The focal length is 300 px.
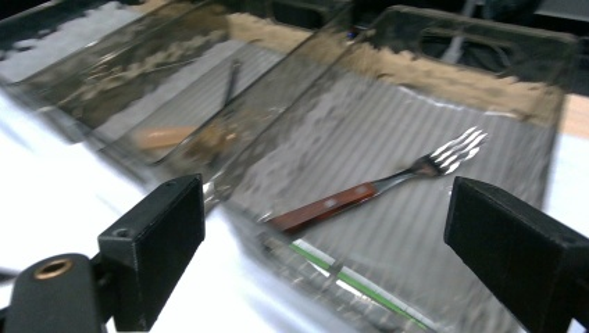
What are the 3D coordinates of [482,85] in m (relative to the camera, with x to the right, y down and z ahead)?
(0.182, -0.079, 0.290)

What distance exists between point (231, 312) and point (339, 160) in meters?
0.150

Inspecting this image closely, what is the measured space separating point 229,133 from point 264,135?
43 millimetres

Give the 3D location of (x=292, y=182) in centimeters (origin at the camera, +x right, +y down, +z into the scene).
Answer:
(-0.2, 1.4, 26.1)

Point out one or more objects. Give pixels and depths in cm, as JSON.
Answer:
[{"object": "wooden-handled fork", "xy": [378, 188], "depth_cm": 24.7}]

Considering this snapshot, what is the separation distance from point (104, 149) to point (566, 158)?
1.389 feet

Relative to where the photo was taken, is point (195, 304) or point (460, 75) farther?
point (460, 75)

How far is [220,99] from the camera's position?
34.2cm

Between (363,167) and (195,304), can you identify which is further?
(363,167)

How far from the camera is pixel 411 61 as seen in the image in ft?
1.040

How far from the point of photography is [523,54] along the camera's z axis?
260 millimetres

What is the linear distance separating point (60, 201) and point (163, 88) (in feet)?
0.541

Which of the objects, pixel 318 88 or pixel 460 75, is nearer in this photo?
pixel 318 88

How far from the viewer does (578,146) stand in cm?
26.0

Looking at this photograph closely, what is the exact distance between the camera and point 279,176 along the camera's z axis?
24.7cm

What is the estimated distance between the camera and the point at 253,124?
249mm

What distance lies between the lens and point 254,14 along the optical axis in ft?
1.284

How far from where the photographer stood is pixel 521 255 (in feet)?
0.227
